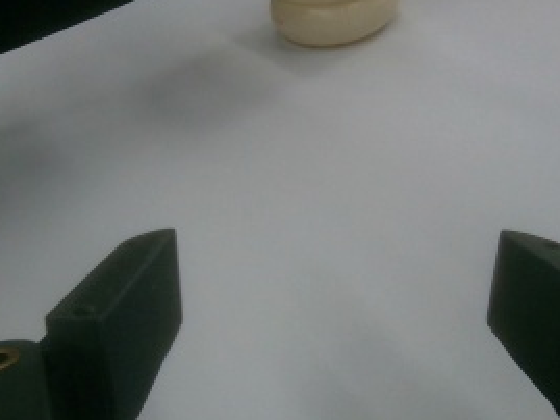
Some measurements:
Given 490mm, is the spot at pixel (225, 152) nearer the camera than that? (Y/N) Y
Given 130mm, is the spot at pixel (63, 177) nearer the camera than that? (Y/N) N
Given 40mm, is the spot at pixel (546, 298) nearer the camera than that? (Y/N) N
Given 150mm, is the spot at pixel (26, 308) nearer the camera than that? (Y/N) N
Given 200mm, is the spot at pixel (194, 148) nearer the camera than that? (Y/N) N
